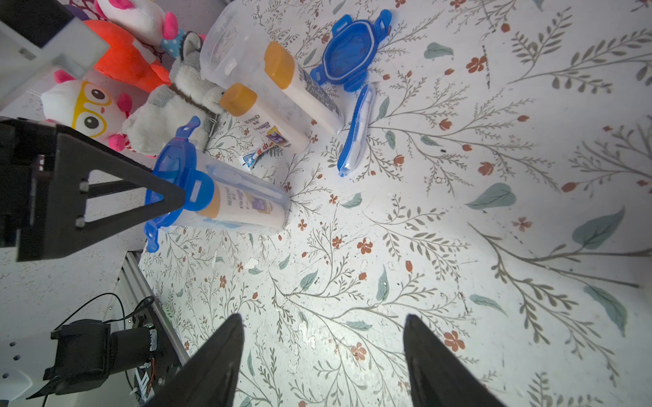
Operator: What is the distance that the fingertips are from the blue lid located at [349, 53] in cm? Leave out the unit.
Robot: 33.5
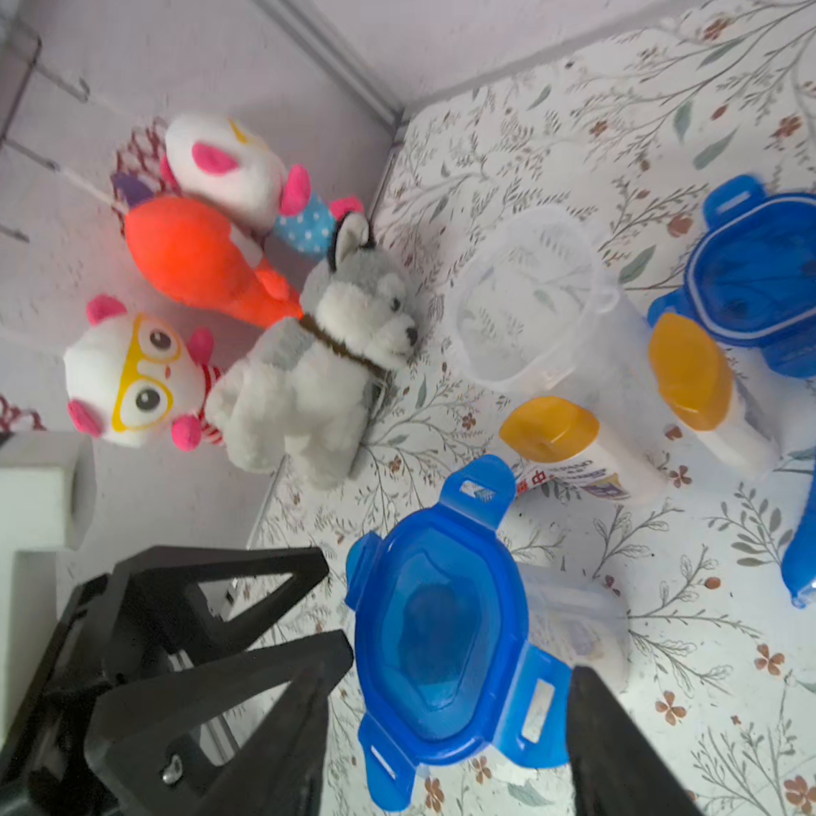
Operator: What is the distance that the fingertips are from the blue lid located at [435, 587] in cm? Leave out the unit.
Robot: 9.5
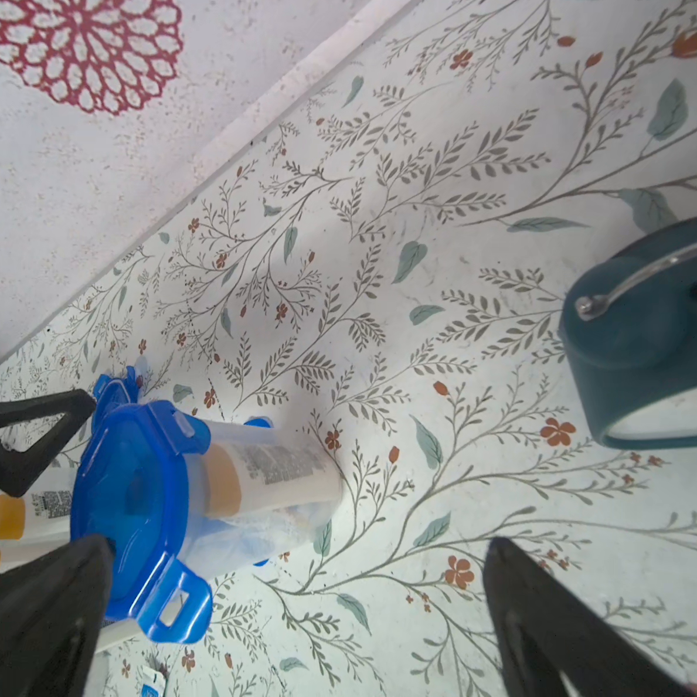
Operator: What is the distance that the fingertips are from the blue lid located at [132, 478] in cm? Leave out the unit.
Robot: 11.5
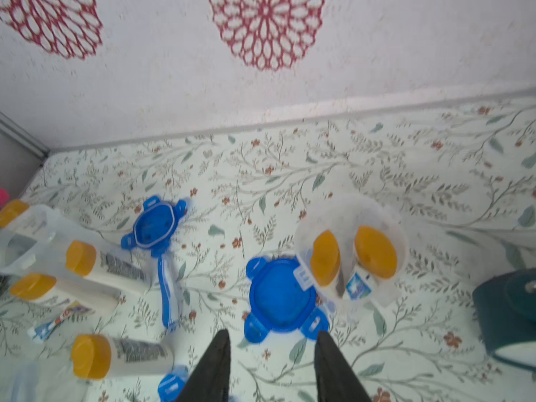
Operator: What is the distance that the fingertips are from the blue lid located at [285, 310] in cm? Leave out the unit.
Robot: 22.0
